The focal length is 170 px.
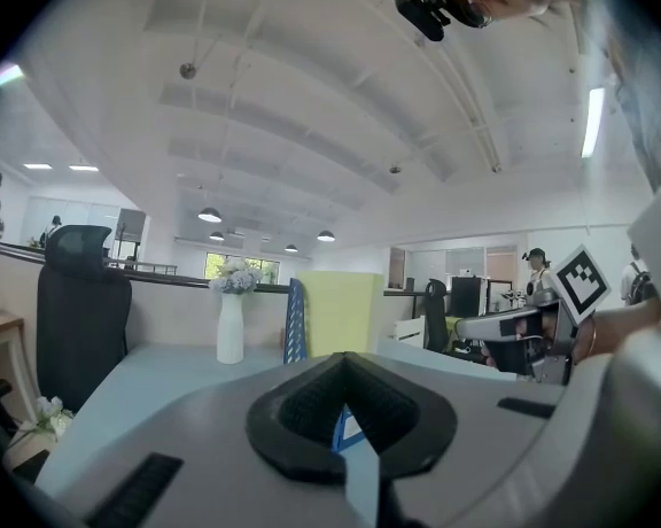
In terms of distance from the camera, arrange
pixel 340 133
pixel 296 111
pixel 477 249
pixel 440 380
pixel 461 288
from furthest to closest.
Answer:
1. pixel 477 249
2. pixel 340 133
3. pixel 296 111
4. pixel 461 288
5. pixel 440 380

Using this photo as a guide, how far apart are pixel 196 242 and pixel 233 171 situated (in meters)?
2.898

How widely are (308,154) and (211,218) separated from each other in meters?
2.489

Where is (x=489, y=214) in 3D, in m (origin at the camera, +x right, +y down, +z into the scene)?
(2.858, -0.919, 2.369)

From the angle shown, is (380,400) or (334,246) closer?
(380,400)

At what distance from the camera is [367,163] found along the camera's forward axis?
11.184 ft

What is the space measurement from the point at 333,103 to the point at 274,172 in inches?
90.89

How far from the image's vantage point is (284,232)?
6289mm

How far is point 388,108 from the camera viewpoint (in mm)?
1966

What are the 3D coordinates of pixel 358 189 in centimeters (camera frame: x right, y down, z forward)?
(73.0, -196.8, 434.4)

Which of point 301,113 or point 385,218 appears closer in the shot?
point 301,113

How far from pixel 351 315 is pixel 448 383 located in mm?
236

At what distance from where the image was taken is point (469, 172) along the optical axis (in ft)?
8.766

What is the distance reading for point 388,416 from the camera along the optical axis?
6.2 centimetres

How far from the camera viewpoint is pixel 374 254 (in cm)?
481.4

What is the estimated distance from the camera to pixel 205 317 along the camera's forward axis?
1.899ft

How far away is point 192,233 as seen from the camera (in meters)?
4.937
